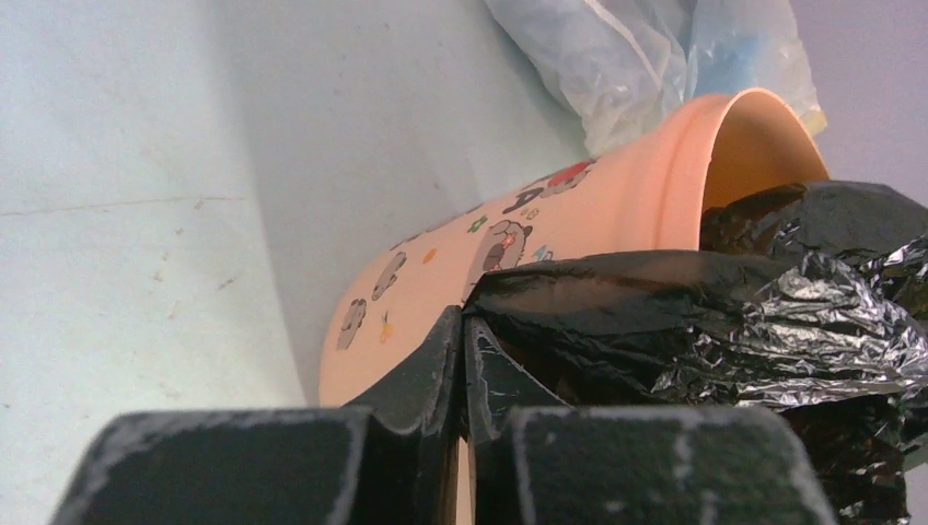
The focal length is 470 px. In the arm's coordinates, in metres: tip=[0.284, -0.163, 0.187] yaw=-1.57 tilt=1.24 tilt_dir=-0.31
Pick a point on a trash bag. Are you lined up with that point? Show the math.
Trash bag: at (646, 327)
Spot straight below the gripper: (268, 348)
Gap right in the image: about 0.020 m
Gap up in the image: about -0.005 m, ignoring height (the point only appears above the landing spot because of the viewpoint)
Image right, in the arm's axes = (cos(yaw), sin(yaw)) = (cos(-1.57), sin(-1.57)) = (0.001, -1.000)
Image up, in the arm's axes = (-sin(yaw), cos(yaw)) = (1.000, 0.001)
Move = gap right * image right + gap up * image up = 0.020 * (0.001, -1.000) + (-0.005) * (1.000, 0.001) = (-0.005, -0.020) m
New position = tip + move = (0.284, -0.163) + (-0.005, -0.020) = (0.279, -0.183) m
Length of the move = sqrt((-0.005)^2 + (-0.020)^2) = 0.021 m
Lined up (within 0.02 m)? 0.021 >= 0.02, so no
